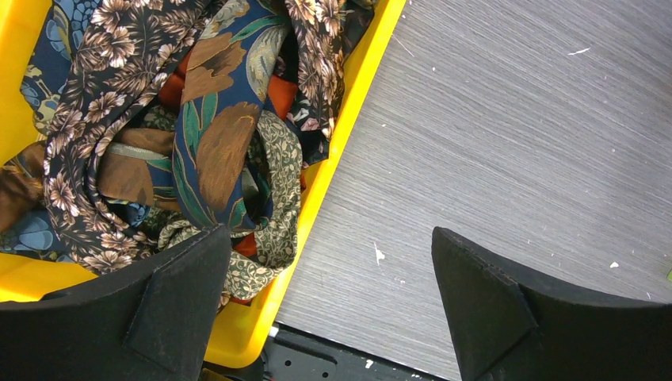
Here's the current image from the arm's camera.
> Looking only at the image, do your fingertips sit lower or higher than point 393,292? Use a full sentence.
In the image, the fingertips appear higher than point 393,292.
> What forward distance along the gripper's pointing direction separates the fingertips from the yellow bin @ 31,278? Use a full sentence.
The approach depth from the fingertips to the yellow bin @ 31,278 is about 3 cm.
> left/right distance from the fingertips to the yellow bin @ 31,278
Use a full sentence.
The left-right offset of the yellow bin @ 31,278 with respect to the end effector is 23 cm to the left.
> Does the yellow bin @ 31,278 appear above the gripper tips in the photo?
No.
